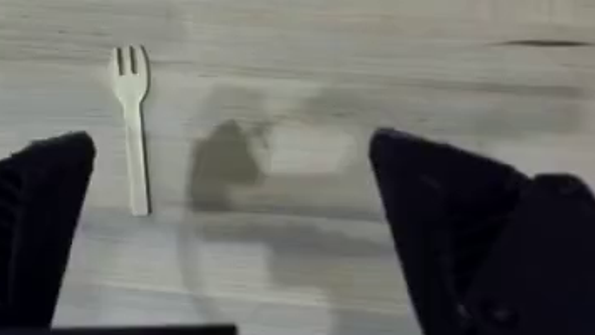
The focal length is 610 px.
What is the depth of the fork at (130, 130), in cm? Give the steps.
True size: about 10.9 cm
Edges: (129, 45), (131, 211)
Size in pixels = sqrt((131 - 129)^2 + (211 - 45)^2) = 166 px
Depth = focal length * true size / size in pixels = 610 * 10.9 / 166 = 40.1 cm
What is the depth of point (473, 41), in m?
0.391
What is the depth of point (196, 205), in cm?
40.2
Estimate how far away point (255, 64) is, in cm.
40.2
